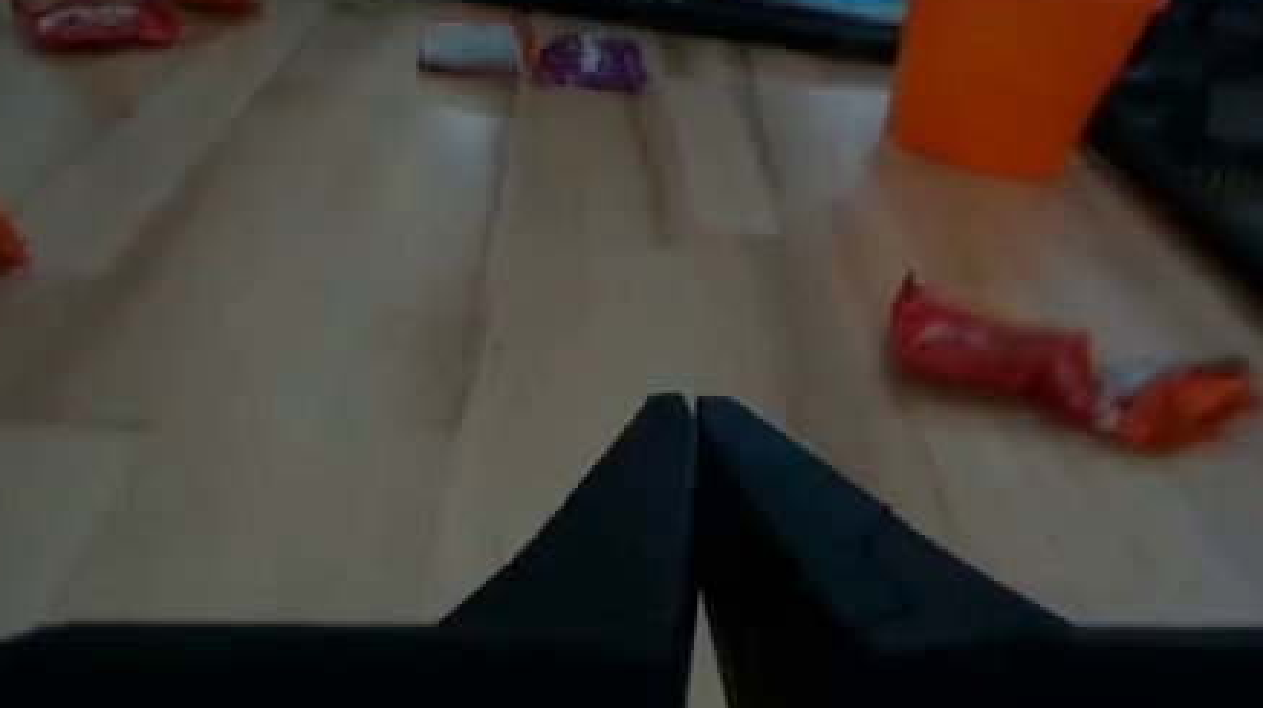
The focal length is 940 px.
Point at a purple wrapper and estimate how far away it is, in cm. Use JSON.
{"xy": [585, 62], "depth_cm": 59.9}
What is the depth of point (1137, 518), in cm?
31.9
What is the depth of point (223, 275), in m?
0.355
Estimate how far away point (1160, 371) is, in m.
0.372
